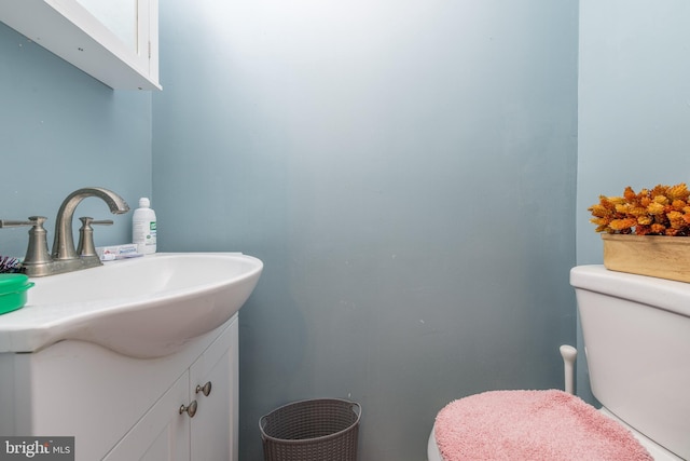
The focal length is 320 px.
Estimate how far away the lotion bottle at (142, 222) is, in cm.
96.5
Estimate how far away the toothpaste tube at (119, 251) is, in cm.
85.5
